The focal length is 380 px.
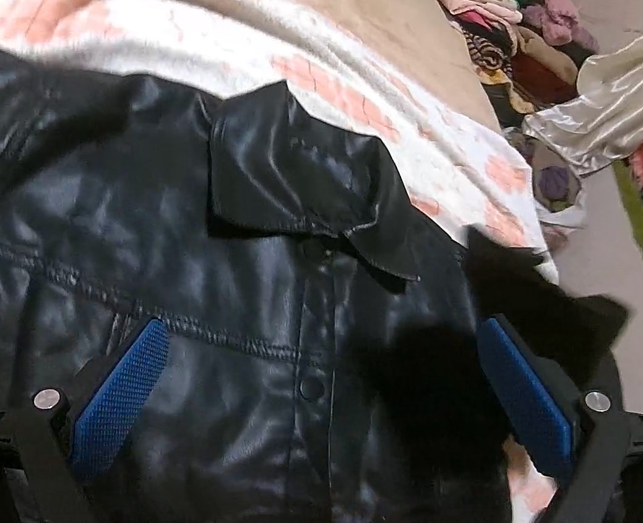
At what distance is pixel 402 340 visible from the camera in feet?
0.968

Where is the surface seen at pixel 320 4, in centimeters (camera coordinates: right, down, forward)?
(-0.1, -41.9, 52.2)

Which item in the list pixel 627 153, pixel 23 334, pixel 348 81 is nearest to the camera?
pixel 23 334

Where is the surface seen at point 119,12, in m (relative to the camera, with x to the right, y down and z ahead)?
(-0.183, -0.217, 0.251)

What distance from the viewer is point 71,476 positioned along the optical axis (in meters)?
0.050

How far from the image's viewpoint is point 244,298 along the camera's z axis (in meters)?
0.230

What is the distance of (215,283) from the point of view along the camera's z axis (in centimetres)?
22.2

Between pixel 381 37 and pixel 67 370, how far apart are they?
2.298 ft

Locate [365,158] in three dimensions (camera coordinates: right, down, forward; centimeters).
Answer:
(4.3, -10.0, 35.9)

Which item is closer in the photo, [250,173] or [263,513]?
[263,513]

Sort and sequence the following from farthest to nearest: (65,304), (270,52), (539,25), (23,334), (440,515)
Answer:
(539,25) → (270,52) → (440,515) → (65,304) → (23,334)

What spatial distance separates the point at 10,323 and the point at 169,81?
19.4cm

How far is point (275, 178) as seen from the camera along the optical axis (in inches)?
10.34

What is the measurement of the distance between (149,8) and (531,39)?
1.631 m

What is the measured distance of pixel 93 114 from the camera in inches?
7.27

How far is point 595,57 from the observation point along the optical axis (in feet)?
4.279

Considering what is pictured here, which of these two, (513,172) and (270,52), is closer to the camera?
(270,52)

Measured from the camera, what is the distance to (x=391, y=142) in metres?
0.436

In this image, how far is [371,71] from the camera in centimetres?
46.5

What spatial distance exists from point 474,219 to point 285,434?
0.393 metres

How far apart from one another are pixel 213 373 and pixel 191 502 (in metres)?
0.074

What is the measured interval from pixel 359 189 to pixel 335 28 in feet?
0.981
